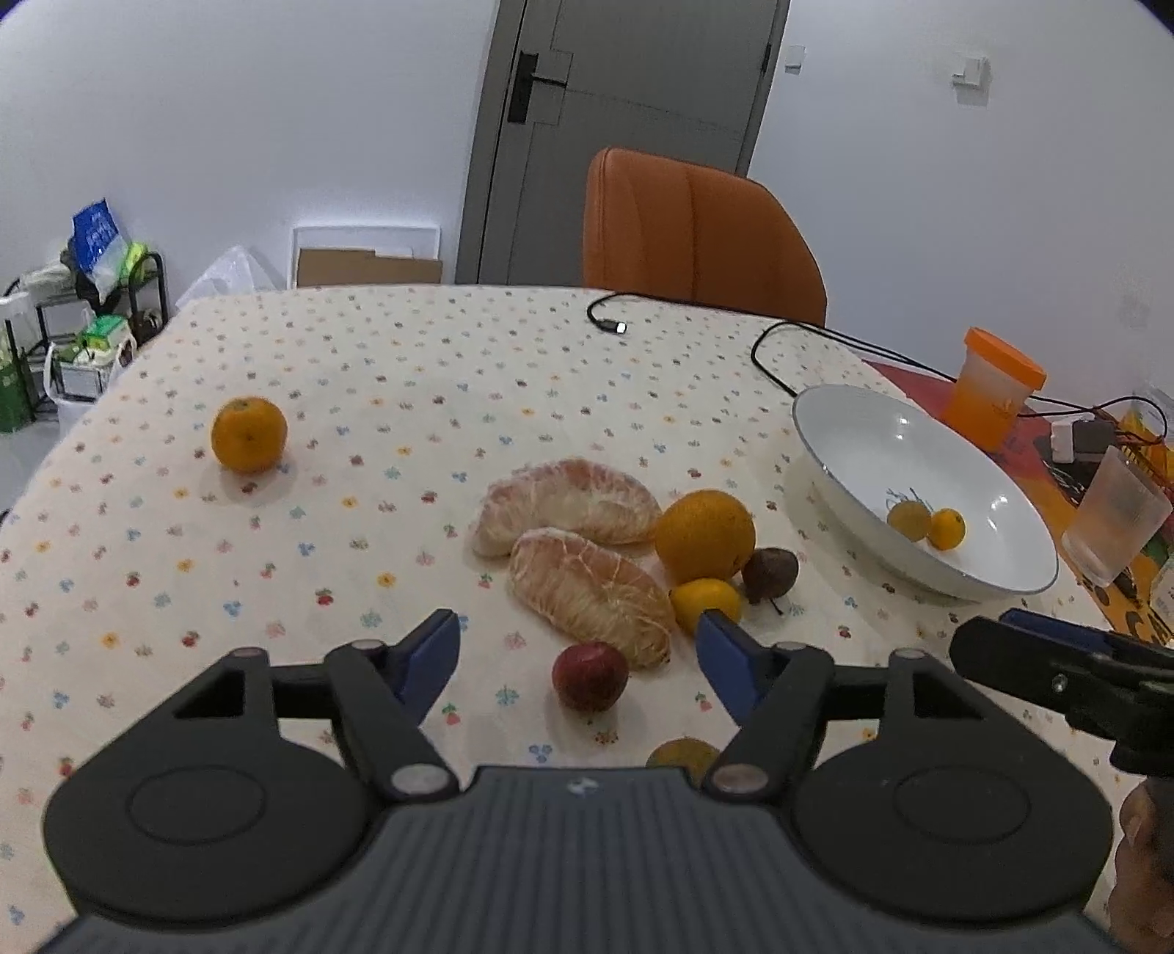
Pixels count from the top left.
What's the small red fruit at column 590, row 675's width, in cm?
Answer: Around 2.5 cm
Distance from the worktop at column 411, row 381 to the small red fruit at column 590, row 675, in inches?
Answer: Around 8.9 in
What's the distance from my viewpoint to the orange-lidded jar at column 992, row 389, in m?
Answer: Around 0.428 m
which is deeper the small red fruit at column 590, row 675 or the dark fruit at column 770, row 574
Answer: The dark fruit
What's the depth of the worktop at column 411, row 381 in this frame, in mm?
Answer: Around 322 mm
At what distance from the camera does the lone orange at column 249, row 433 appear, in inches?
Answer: Around 8.6 in
